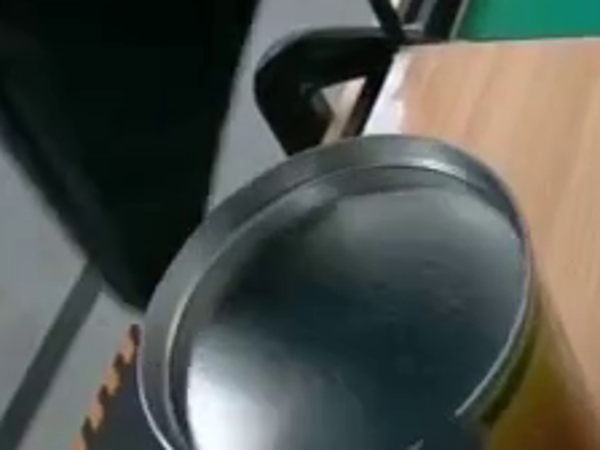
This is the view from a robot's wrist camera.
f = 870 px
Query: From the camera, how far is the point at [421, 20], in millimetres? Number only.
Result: 362
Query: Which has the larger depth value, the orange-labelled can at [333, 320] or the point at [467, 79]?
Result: point at [467, 79]
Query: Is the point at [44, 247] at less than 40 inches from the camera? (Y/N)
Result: N
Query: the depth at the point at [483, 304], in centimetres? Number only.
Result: 11.3
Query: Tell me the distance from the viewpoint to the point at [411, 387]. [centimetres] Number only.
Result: 11.0
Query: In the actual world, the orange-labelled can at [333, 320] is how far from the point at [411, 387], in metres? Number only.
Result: 0.018
